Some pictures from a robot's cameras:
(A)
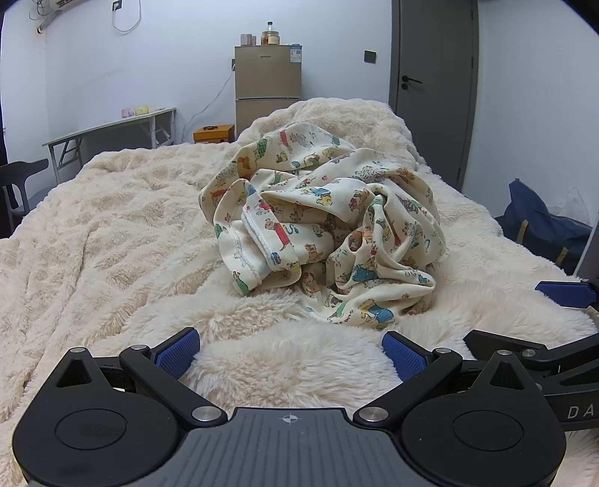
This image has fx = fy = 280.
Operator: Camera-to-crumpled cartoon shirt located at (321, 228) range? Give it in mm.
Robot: 211
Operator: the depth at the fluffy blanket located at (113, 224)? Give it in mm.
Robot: 525
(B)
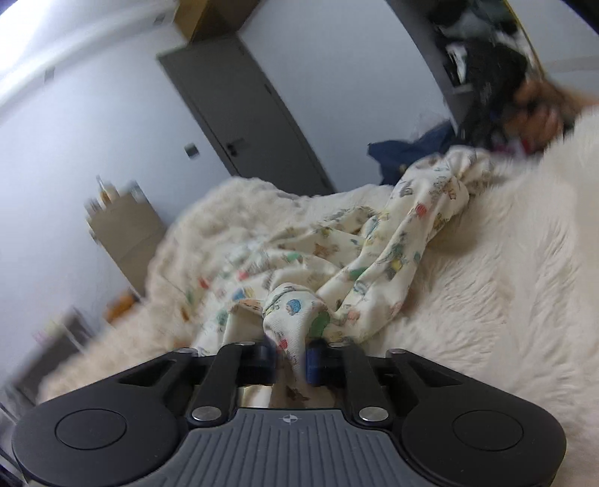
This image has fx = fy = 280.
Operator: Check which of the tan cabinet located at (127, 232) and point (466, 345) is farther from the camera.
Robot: tan cabinet located at (127, 232)
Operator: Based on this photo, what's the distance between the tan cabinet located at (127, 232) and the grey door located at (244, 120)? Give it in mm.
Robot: 1285
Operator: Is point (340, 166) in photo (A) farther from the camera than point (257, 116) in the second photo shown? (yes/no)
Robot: no
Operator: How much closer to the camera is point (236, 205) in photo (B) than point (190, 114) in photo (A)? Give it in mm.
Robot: 908
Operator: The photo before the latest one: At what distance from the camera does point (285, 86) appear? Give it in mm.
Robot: 1375
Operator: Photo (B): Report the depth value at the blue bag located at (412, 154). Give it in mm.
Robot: 1291
